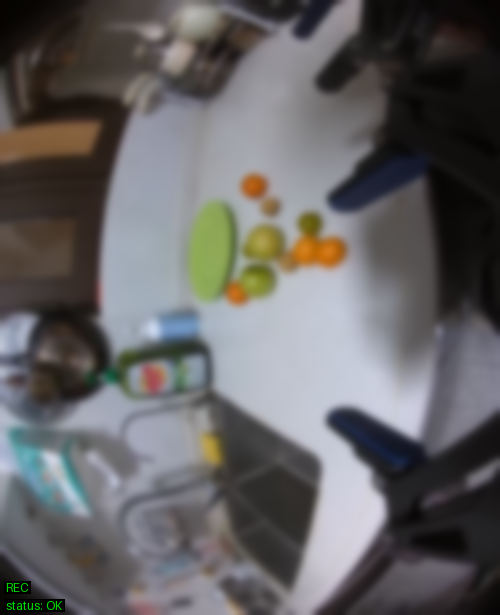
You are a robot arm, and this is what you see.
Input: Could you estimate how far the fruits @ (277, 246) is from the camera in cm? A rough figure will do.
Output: Roughly 31 centimetres
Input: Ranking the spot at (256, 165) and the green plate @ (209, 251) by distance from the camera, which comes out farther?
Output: The green plate @ (209, 251)
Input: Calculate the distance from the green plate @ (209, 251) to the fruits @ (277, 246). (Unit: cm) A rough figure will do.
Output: Roughly 25 centimetres
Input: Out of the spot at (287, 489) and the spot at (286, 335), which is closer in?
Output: The spot at (286, 335)
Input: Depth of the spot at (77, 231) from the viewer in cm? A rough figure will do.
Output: Roughly 48 centimetres
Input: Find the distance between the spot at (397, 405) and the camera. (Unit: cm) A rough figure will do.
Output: Roughly 20 centimetres
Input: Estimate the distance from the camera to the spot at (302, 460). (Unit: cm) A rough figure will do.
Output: Roughly 60 centimetres
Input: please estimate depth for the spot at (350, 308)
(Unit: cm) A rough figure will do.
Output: Roughly 24 centimetres
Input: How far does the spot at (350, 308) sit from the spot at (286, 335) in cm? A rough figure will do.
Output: Roughly 11 centimetres
